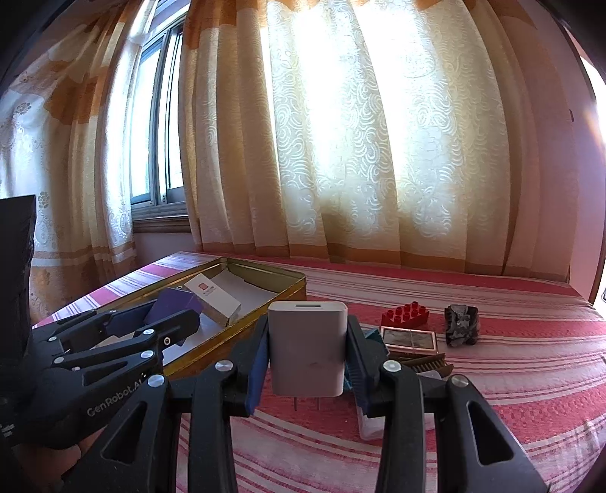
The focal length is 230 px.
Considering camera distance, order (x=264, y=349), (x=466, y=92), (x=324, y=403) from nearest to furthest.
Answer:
(x=264, y=349)
(x=324, y=403)
(x=466, y=92)

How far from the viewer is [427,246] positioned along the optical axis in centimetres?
44.5

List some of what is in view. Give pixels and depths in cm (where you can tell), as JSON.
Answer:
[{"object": "white charger plug", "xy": [307, 347], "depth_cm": 10.4}, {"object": "small framed tile", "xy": [408, 338], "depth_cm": 23.8}, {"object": "tray", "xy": [272, 299]}, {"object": "brush", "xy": [424, 362], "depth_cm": 20.2}]

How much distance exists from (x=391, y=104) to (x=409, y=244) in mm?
301

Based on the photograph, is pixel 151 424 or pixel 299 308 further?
pixel 299 308

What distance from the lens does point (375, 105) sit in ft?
1.18

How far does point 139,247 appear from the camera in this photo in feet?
2.77

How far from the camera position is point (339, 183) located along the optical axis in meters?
0.49

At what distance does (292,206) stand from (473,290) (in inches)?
16.28

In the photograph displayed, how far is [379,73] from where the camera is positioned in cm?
34.6

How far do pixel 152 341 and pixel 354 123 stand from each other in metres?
0.47

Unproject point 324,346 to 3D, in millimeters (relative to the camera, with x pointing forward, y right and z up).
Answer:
(103, 8, -39)

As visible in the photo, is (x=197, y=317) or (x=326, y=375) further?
(x=197, y=317)

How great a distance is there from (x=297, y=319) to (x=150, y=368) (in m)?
0.07

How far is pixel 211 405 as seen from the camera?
5.6 centimetres

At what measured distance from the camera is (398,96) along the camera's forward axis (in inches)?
14.01

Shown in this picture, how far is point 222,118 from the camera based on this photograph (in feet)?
1.54

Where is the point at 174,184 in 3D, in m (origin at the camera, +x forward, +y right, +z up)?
(0.857, -0.571, 0.332)
